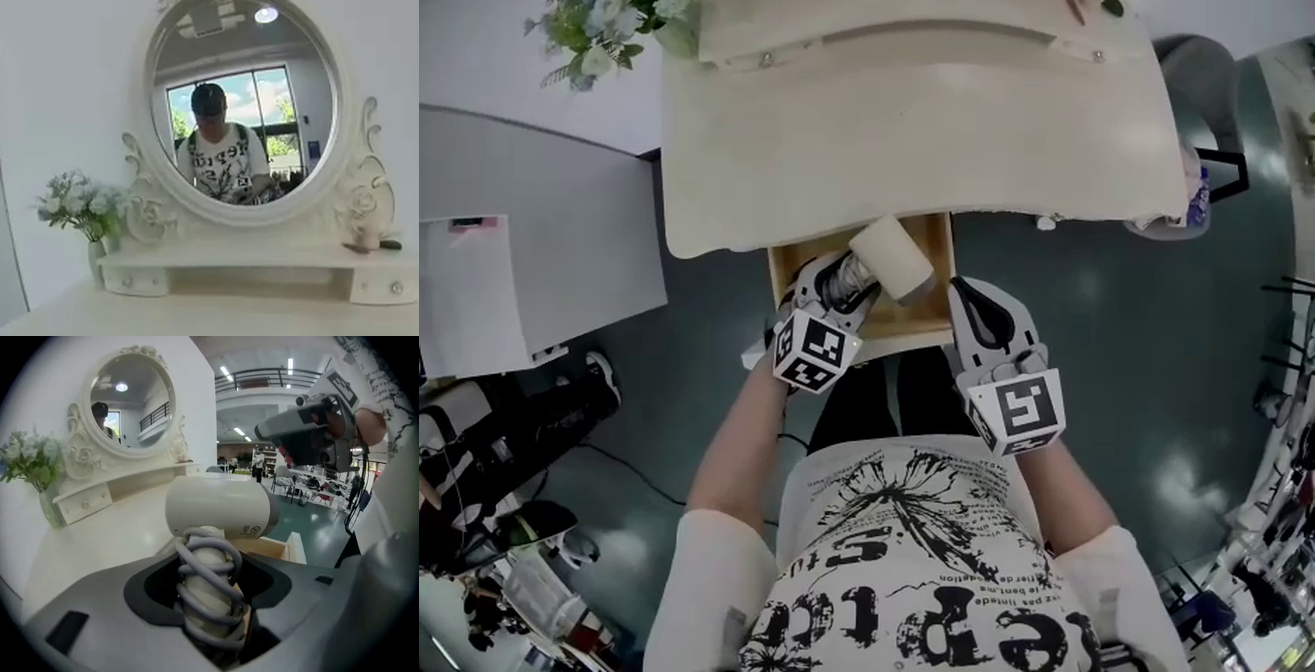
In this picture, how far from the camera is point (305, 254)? about 46.0 cm
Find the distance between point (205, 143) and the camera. about 60.1 cm
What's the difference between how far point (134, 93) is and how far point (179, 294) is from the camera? about 14.0 cm
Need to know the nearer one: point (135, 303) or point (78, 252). point (135, 303)
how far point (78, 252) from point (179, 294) about 41.1 cm
